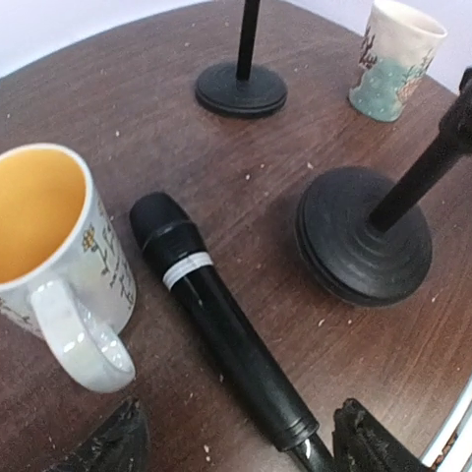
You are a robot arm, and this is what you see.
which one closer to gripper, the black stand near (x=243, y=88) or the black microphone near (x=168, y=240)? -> the black microphone
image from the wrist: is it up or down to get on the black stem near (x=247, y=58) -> up
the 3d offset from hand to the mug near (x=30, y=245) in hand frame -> 5.7 inches left, 0.2 inches up, 4.6 inches forward
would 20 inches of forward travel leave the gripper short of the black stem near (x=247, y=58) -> no
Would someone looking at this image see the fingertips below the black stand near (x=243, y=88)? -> yes
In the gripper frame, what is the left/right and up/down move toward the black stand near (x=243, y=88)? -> 0.1 inches right, 4.2 inches up
